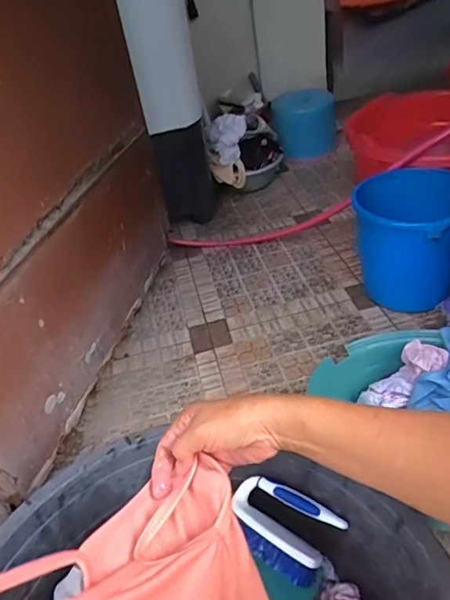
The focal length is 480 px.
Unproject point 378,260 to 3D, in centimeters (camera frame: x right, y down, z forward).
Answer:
(38.3, -9.8, 119.2)

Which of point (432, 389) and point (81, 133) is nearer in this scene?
point (432, 389)

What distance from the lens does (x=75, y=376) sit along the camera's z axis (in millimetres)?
930

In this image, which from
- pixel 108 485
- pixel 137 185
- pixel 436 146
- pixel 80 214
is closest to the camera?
pixel 108 485

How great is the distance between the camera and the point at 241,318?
1.196 m

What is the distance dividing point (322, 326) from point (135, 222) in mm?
538

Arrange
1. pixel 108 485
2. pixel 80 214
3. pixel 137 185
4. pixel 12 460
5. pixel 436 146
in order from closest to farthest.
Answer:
pixel 108 485 < pixel 12 460 < pixel 80 214 < pixel 436 146 < pixel 137 185

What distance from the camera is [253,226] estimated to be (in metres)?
1.617

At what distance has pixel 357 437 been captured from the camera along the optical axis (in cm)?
34.2

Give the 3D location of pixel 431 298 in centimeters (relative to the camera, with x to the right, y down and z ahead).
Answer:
(56.2, -0.5, 129.6)

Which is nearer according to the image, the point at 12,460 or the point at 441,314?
the point at 12,460

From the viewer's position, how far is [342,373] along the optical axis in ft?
2.840

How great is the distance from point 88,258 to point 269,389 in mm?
466

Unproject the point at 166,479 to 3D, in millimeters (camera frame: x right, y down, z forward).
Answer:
(-49, 152, 402)

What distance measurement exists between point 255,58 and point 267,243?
1.083 metres

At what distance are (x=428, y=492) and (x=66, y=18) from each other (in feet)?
3.362

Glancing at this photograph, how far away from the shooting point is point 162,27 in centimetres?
124.4

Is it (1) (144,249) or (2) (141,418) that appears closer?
(2) (141,418)

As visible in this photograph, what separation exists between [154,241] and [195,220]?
1.072 ft

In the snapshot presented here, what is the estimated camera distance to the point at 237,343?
111.3 cm

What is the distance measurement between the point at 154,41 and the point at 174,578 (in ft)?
4.312

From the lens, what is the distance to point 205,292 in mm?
1320

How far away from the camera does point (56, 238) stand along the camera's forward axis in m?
0.881
